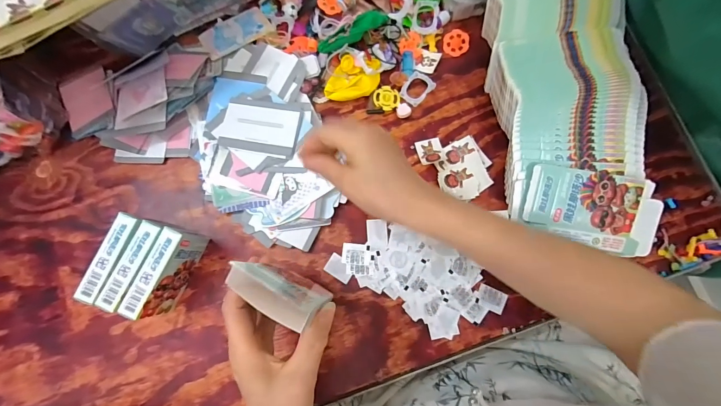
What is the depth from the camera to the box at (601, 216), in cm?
37.3
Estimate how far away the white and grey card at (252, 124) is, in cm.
40.1
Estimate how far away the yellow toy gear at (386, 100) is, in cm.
42.5
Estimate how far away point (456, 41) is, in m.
0.43
